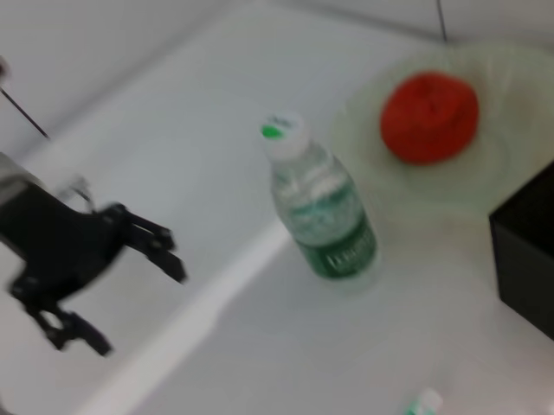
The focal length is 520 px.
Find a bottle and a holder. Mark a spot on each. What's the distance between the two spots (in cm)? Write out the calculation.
Bottle: pixel (318, 208), depth: about 35.9 cm
Holder: pixel (528, 260), depth: about 31.0 cm
Offset across the image: about 12.4 cm
Depth offset = 35.9 - 31.0 = 4.9 cm
Distance = sqrt(offset across the image^2 + depth offset^2) = sqrt(12.4^2 + 4.9^2) = 13.3 cm
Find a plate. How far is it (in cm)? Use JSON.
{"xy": [511, 165], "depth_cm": 45.4}
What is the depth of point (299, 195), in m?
0.35
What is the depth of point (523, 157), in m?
0.45
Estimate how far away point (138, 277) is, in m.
0.54
